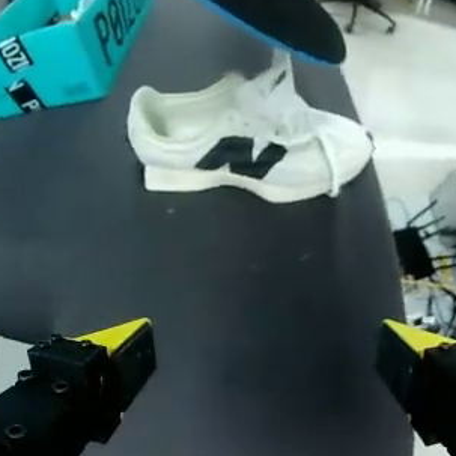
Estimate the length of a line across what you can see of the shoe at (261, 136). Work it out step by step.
Real span ≈ 24.0 cm
Edge pixels: (145, 166), (340, 116)
Span in pixels = √((340 - 145)² + (166 - 116)²) = 201 px
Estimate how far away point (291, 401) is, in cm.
27.0
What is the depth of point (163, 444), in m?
0.236
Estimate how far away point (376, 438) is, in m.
0.249
